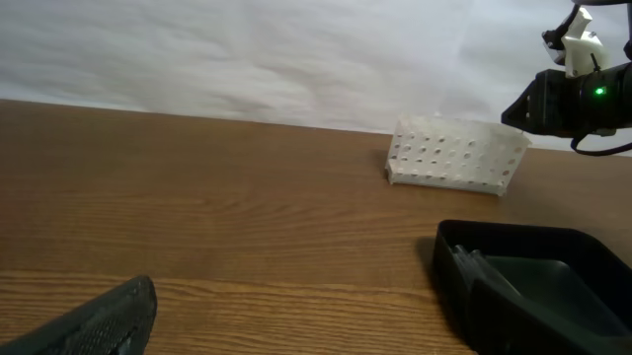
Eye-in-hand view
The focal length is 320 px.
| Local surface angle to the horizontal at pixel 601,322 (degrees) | 2 deg |
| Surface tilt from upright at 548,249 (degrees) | 7 deg |
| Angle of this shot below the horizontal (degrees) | 31 deg |
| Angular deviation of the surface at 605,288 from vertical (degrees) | 7 deg |
